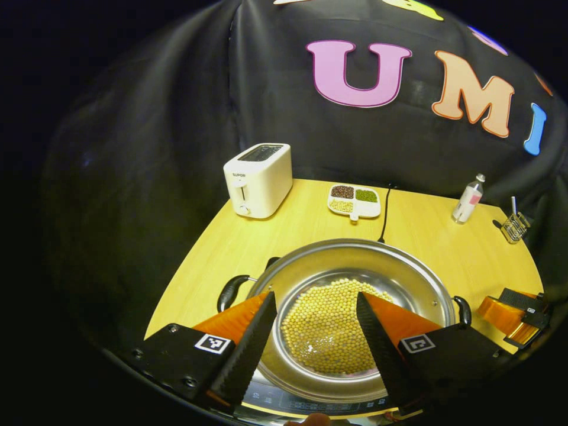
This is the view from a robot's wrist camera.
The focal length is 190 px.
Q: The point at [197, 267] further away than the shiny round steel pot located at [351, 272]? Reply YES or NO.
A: YES
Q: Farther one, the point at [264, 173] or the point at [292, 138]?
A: point at [292, 138]
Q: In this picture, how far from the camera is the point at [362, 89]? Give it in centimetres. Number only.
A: 42
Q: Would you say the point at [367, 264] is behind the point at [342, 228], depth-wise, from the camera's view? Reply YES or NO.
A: NO
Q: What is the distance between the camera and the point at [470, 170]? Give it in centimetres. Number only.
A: 41
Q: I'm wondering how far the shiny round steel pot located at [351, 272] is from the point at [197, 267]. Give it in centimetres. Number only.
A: 29
